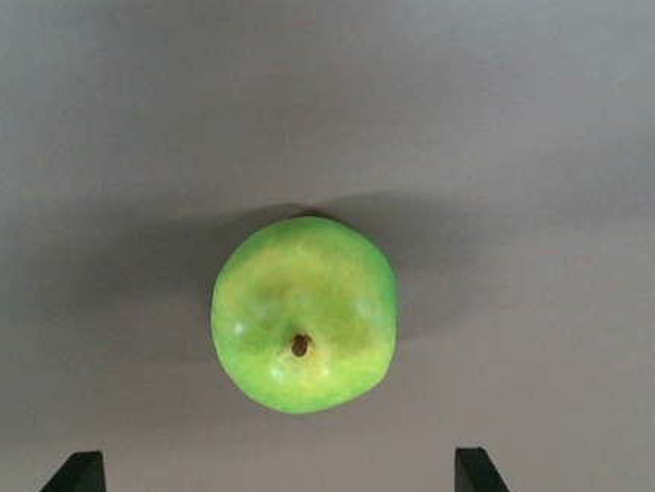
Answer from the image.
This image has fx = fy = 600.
Operator: If I'm looking through this camera, how far away is the apple at 302,311, in meters? Format: JSON
Robot: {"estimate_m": 0.227}
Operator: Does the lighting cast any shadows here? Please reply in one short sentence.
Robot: Yes, soft shadows spread out to both sides on the grey surface.
Operator: If you measured straight from the apple at 302,311 to the surface at 612,221 with a ruler, what would you get, in meters? Format: JSON
Robot: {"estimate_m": 0.154}
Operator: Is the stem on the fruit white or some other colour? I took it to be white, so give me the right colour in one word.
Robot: Brown
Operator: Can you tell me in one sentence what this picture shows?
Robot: A green apple sits on a plain grey surface, with two dark gripper tips showing at the bottom edge.
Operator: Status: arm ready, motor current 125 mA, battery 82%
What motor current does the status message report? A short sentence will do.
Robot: The motor current is reported as 125 mA.
